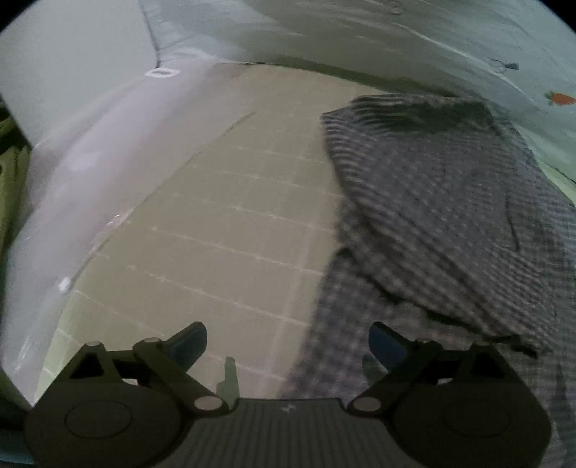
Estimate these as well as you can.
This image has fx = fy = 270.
**Question:** Determine whether pixel x=179, y=256 is positioned at a distance of less than 0.19 m from the camera. (Y/N)
**Answer:** N

**Question:** When you look at this photo, can you tell me which of the two, the green grid-lined mat at x=223, y=223 or pixel x=250, y=357, is positioned farther away from the camera that took it?
**Answer:** the green grid-lined mat at x=223, y=223

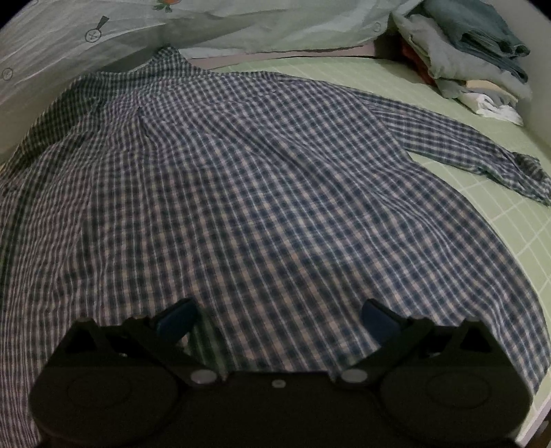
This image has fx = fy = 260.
**Question:** Determine whether pixel x=185, y=214 is positioned at a distance of less than 0.1 m from the camera. (Y/N)
**Answer:** N

**Question:** When you look at this photo, can you tell me which of the two, pixel x=194, y=340 or the blue-and-white checked shirt at x=258, y=190, is positioned farther away from the camera that took it?
**Answer:** the blue-and-white checked shirt at x=258, y=190

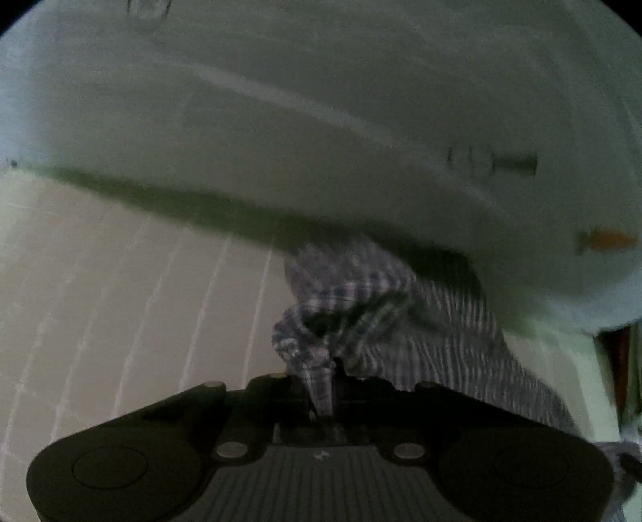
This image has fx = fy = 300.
**Question:** Determine whether pixel x=355, y=95 is positioned at a distance of less than 0.11 m from the camera. (Y/N)
**Answer:** N

**Question:** When you look at this photo, can you tell me which of the two, pixel x=169, y=79 or the beige striped sheet at x=120, y=301, is positioned farther away from the camera that took it?
**Answer:** the beige striped sheet at x=120, y=301

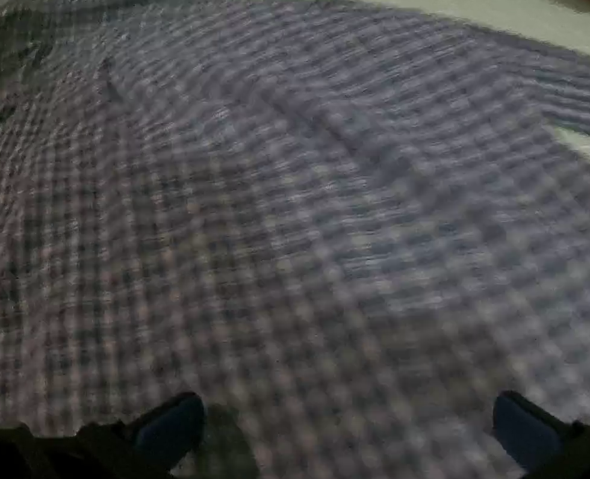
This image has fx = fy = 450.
**Question:** Determine whether pixel x=370, y=66 is positioned at a distance of less than 0.4 m from the camera. (Y/N)
**Answer:** Y

**Question:** When you look at this photo, can you tell me which of the two, pixel x=197, y=13 or pixel x=559, y=160, is positioned farther away from the camera that took it?
**Answer:** pixel x=197, y=13

